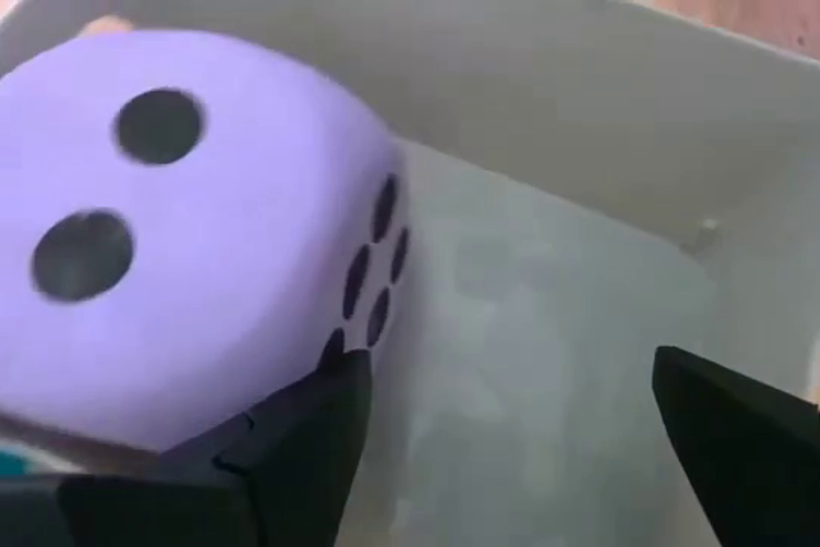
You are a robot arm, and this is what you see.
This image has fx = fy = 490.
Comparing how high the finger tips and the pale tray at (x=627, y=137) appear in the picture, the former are lower.
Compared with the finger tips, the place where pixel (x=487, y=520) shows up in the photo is lower.
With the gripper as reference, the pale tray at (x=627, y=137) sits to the right.
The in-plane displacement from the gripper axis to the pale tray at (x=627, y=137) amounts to 0.039 m right and 0.045 m up.
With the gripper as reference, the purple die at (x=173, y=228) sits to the left.
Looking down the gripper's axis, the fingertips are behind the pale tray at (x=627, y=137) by 0.056 m.
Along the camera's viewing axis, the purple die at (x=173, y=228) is 0.079 m out.
